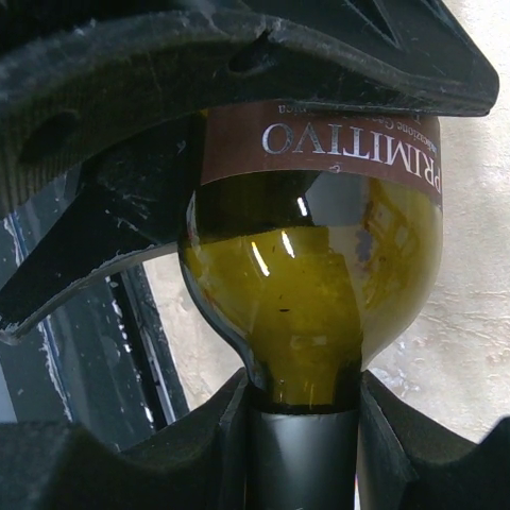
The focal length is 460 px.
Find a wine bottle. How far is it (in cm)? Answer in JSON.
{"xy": [310, 247], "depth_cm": 10.0}
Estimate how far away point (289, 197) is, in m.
0.101
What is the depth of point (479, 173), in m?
0.210
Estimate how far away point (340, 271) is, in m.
0.101
